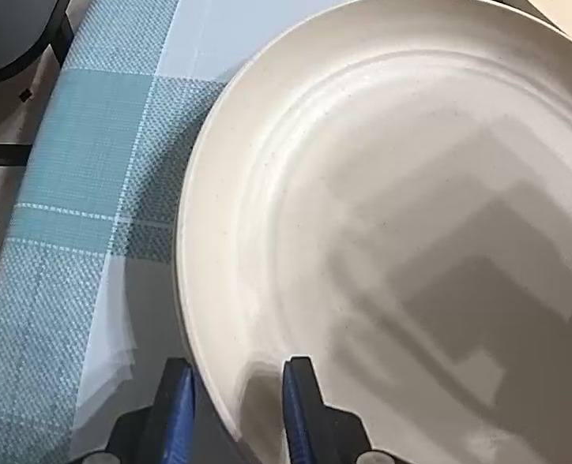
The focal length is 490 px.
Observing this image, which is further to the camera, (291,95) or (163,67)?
(163,67)

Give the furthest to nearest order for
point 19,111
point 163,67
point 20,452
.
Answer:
point 19,111 > point 163,67 > point 20,452

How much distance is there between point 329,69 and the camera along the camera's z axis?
6.46 inches

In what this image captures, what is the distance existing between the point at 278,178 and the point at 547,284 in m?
0.102

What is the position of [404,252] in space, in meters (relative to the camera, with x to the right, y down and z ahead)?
(0.039, 0.007, 0.154)

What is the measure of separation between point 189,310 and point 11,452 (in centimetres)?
7.8

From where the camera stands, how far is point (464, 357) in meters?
0.143

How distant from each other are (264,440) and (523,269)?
10.5 centimetres

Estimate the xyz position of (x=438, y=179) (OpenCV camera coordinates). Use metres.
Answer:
(0.054, -0.018, 0.164)

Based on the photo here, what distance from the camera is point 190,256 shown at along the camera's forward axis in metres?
0.126

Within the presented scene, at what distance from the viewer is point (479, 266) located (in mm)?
155

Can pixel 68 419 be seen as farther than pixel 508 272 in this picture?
No

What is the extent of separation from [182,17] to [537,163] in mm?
158

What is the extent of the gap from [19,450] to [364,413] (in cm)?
10.7

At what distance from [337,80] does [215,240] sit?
7.5 centimetres

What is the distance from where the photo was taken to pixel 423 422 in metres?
0.134

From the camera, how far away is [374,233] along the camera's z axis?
0.154m

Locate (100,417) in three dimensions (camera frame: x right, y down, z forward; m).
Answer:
(-0.055, 0.056, 0.130)

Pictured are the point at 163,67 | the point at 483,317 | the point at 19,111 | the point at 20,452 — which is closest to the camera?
the point at 20,452

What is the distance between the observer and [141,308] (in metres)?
0.144

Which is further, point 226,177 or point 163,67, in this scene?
point 163,67

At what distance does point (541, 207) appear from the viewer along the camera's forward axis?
0.164m

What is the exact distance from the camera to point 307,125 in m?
0.162
